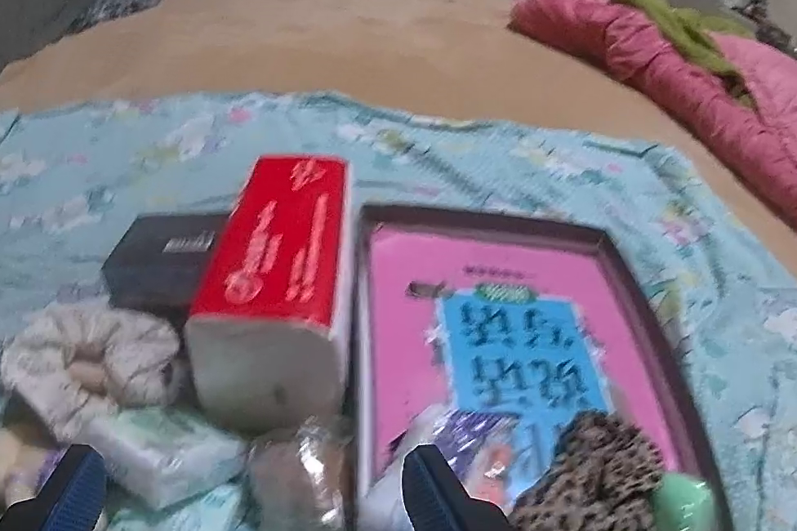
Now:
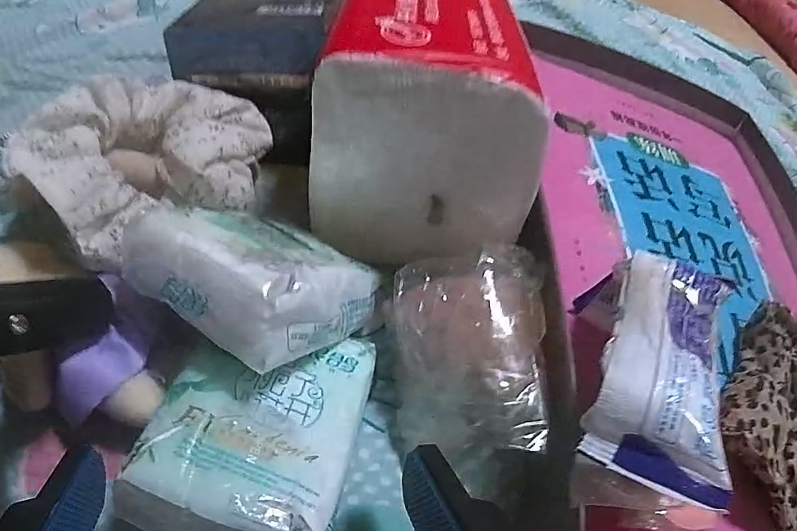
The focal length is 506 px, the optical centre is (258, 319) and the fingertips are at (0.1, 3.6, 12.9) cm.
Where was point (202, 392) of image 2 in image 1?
[129, 520]
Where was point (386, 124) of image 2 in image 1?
[235, 352]
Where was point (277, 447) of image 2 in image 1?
out of view
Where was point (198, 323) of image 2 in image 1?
[122, 481]
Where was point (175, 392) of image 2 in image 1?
[114, 521]
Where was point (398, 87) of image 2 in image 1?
[236, 332]
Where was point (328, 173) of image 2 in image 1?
[205, 381]
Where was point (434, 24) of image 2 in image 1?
[266, 273]
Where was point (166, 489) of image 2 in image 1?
out of view
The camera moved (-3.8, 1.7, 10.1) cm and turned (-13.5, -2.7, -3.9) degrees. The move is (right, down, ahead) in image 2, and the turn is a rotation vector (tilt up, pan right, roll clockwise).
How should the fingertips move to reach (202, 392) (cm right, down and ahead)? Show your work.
Same point in image 1: (129, 520)
Lens distortion: too large to triangulate
Depth by eye ≈ 13.0 cm
Right of the camera = (x − centre x) × depth ÷ focal length = (202 − 258) × 13.0 ÷ 506 = -1.4 cm
Down from the camera = (y − centre y) × depth ÷ focal length = (392 − 319) × 13.0 ÷ 506 = 1.9 cm
From the fingertips = (right, down, depth) − fingertips = (-1.4, 1.9, 13.0) − (0.1, 3.6, 12.9) = (-1.5, -1.7, 0.1) cm
Is that point where the fingertips would close? maybe
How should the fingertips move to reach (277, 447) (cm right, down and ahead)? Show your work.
Same point in image 1: out of view, so can't triangulate
Depth by eye ≈ 12.3 cm
Right of the camera = (x − centre x) × depth ÷ focal length = (277 − 258) × 12.3 ÷ 506 = 0.5 cm
Down from the camera = (y − centre y) × depth ÷ focal length = (447 − 319) × 12.3 ÷ 506 = 3.1 cm
From the fingertips = (right, down, depth) − fingertips = (0.5, 3.1, 12.3) − (0.1, 3.6, 12.9) = (0.4, -0.5, -0.6) cm
Is that point where the fingertips would close? yes
